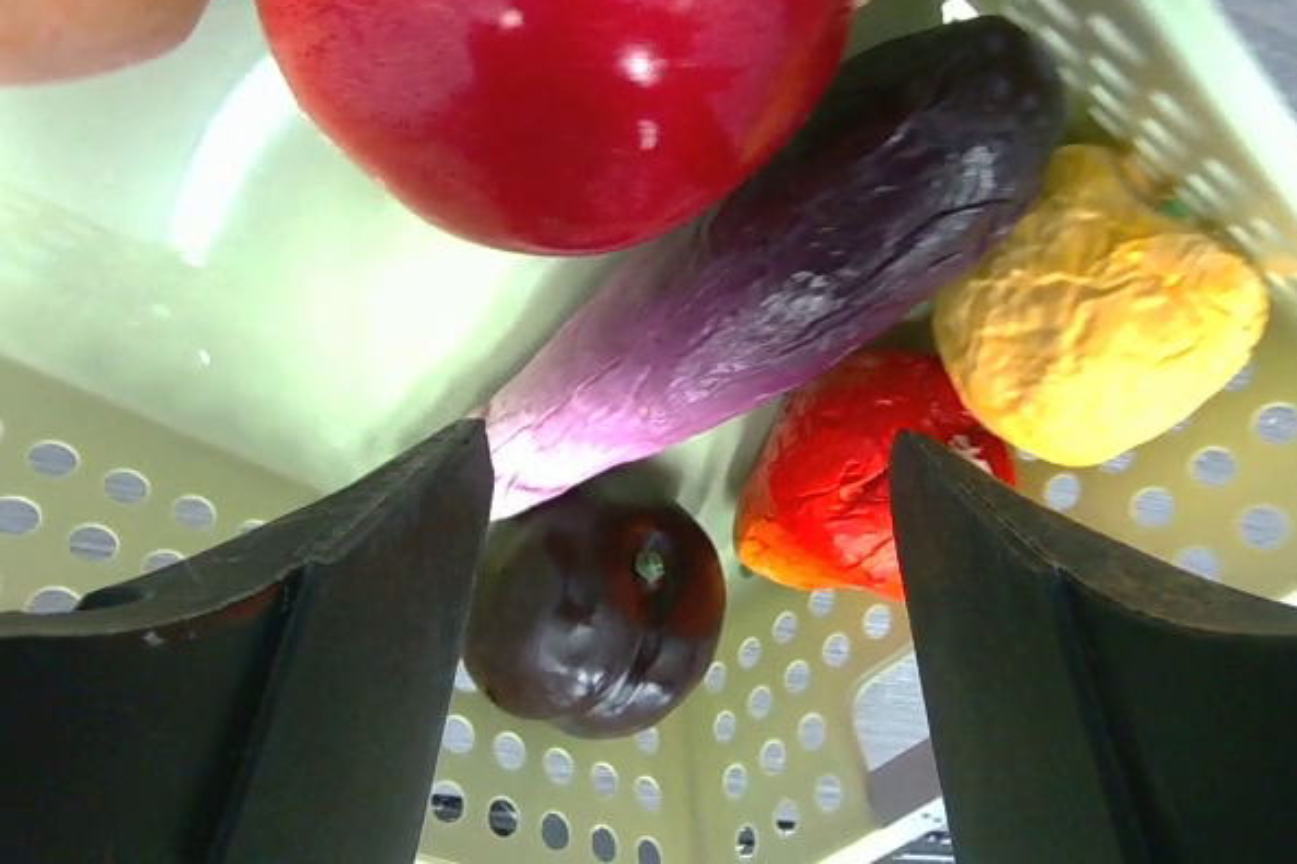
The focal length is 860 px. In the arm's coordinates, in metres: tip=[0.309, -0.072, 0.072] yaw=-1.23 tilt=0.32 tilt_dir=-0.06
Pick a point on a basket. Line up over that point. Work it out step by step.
Basket: at (235, 329)
Going straight down, the gripper lands at: (679, 394)
Error right in the picture ≈ -0.095 m
Error up in the picture ≈ -0.009 m (measured parallel to the ground, though from here the point appears above the landing spot)
Picture right, in the arm's axes = (cos(yaw), sin(yaw)) = (cos(-1.23), sin(-1.23)) = (0.334, -0.942)
Picture up, in the arm's axes = (-sin(yaw), cos(yaw)) = (0.942, 0.334)
Move = error right × picture right + error up × picture up = -0.095 × (0.334, -0.942) + (-0.009) × (0.942, 0.334) = (-0.040, 0.086) m
New position = tip + move = (0.309, -0.072) + (-0.040, 0.086) = (0.269, 0.014) m
Length of the move = √((-0.040)² + 0.086²) = 0.095 m
Lined up already (within 0.02 m)? 0.095 ≥ 0.02, so no
